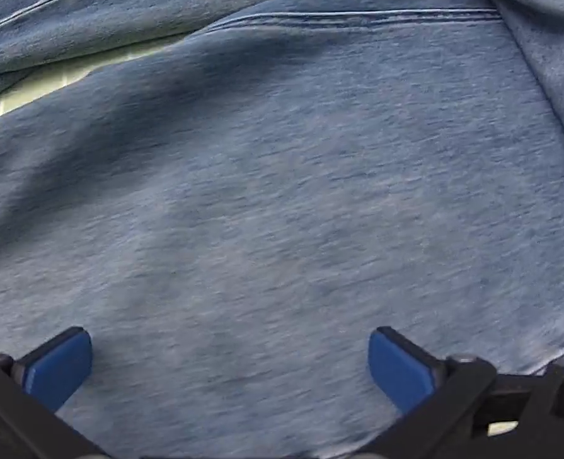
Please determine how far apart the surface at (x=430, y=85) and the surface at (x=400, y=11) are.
Approximately 53mm.

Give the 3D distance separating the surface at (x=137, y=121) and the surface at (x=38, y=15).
Approximately 108mm.

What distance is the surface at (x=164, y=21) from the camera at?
Approximately 226mm.

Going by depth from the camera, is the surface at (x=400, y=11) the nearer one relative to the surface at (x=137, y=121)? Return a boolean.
False

